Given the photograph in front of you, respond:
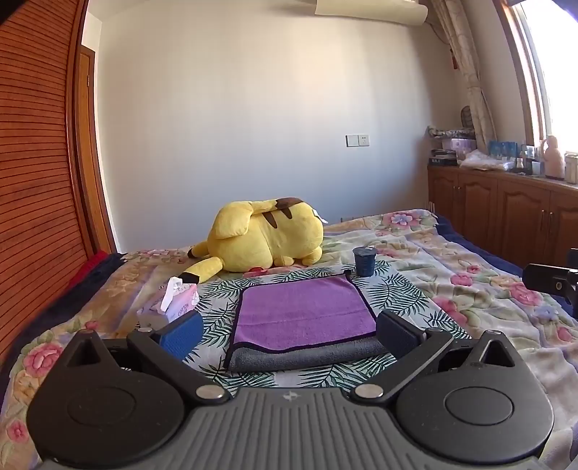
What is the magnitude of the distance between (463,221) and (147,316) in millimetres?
1773

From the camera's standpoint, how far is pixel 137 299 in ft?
2.205

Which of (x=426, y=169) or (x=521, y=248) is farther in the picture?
(x=426, y=169)

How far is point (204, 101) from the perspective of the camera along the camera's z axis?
154.2cm

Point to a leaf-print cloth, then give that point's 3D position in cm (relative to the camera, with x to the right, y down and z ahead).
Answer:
(397, 289), at (25.0, 9.1, 60.3)

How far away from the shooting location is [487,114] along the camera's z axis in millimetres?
1301

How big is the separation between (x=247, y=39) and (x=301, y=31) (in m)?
0.380

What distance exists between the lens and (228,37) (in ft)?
4.588

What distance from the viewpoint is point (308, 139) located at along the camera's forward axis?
5.564 feet

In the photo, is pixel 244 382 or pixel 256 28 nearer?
pixel 244 382

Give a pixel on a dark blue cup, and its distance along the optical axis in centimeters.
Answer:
(364, 260), 67.0 centimeters

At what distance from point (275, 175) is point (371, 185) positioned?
26.95 inches

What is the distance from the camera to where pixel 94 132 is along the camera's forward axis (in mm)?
1431

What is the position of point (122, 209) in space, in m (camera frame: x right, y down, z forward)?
(-1.274, -0.308, 1.711)

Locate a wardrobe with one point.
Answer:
(36, 180)

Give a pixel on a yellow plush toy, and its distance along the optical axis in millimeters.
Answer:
(263, 238), 835 millimeters

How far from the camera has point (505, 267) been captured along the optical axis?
2.088 ft

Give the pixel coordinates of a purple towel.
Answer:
(303, 310)

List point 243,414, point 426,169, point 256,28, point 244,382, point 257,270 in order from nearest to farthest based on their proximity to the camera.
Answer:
point 243,414
point 244,382
point 257,270
point 256,28
point 426,169

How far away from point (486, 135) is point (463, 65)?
0.546 m

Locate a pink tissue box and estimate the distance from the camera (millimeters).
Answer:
(177, 303), 533 millimeters

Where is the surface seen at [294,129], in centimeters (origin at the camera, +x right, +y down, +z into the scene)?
(1.1, -81.0, 167.0)

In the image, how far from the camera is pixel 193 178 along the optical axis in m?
1.707
